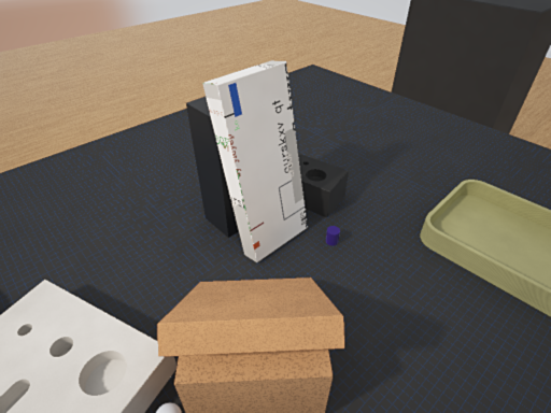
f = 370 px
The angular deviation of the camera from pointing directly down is 49 deg.
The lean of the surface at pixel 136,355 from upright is 90 deg.
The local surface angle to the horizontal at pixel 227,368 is 0 deg.
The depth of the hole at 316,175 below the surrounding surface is 1.2 cm.
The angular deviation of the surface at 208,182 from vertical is 0 deg.
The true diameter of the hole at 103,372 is 3.7 cm.
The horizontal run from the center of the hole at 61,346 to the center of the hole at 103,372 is 4.8 cm.
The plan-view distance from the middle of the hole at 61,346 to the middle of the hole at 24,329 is 4.2 cm.
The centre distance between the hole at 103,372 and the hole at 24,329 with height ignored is 9.1 cm.
